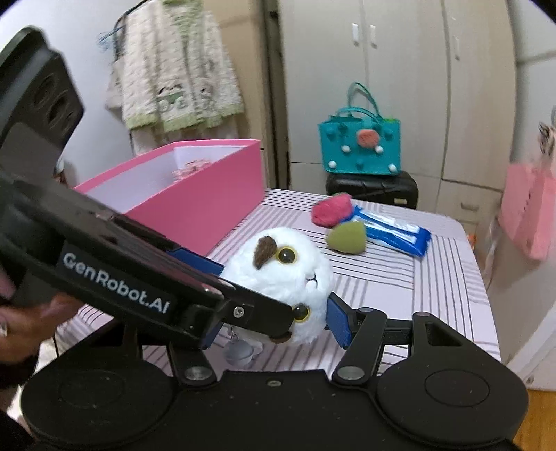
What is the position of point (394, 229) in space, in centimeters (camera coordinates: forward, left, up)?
(32.9, -16.7, 1.6)

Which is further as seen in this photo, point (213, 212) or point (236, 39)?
point (236, 39)

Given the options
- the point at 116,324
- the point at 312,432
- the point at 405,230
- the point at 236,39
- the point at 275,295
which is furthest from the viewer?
the point at 236,39

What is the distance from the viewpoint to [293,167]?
3.838ft

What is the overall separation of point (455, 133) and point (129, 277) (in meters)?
1.18

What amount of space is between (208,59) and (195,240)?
1062 mm

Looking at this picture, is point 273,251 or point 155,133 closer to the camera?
point 273,251

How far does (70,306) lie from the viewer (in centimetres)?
10.1

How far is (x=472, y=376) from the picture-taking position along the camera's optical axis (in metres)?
0.04

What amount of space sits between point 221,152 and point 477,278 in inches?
17.95

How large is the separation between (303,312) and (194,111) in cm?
107.0

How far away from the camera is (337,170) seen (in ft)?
3.07

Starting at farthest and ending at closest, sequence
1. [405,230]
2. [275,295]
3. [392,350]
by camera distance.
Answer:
1. [405,230]
2. [392,350]
3. [275,295]

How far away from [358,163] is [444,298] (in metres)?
0.75

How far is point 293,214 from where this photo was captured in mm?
415

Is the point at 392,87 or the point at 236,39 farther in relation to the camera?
the point at 236,39

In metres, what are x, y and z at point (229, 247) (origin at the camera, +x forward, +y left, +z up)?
(0.345, 0.058, -0.009)

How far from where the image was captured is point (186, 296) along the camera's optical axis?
0.07 m

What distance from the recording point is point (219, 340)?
218mm

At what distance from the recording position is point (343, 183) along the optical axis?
909mm

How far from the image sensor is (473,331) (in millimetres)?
191

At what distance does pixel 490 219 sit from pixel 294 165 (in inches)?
38.51

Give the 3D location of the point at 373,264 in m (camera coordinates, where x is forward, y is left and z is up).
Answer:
(0.296, -0.120, -0.028)
